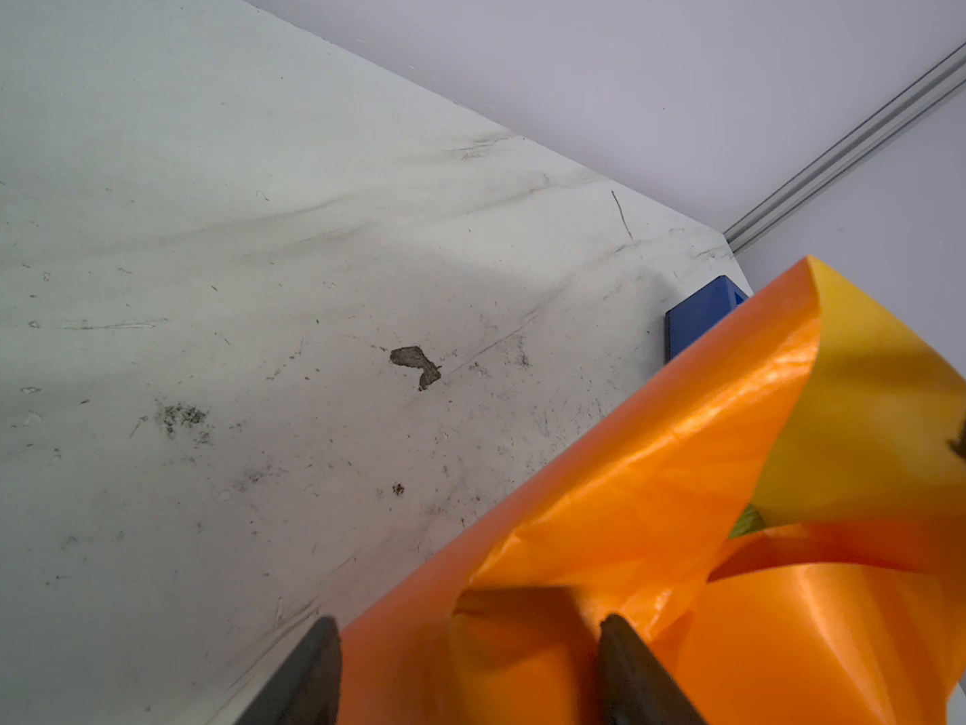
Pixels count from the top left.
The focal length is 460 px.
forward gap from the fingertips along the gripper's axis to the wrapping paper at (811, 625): 15mm.
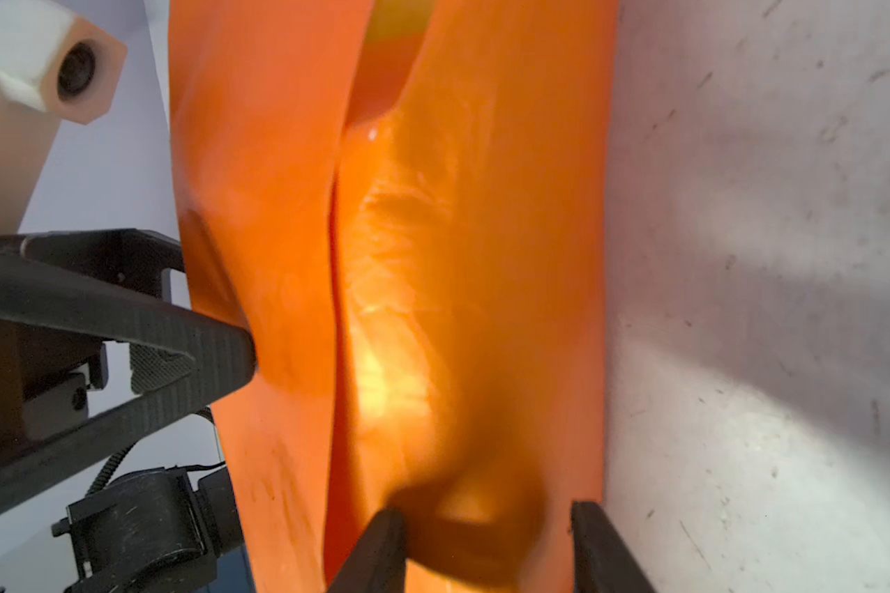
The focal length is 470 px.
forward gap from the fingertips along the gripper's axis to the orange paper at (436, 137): 16mm.
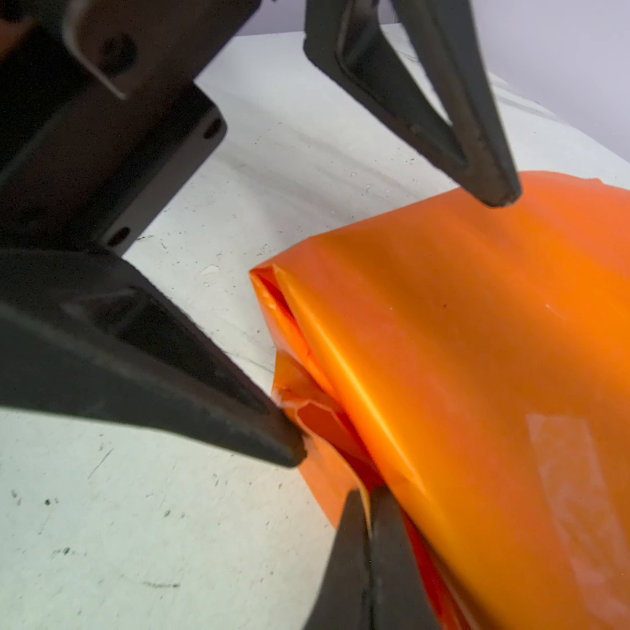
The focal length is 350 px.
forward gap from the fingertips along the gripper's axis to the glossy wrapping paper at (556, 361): 34mm.
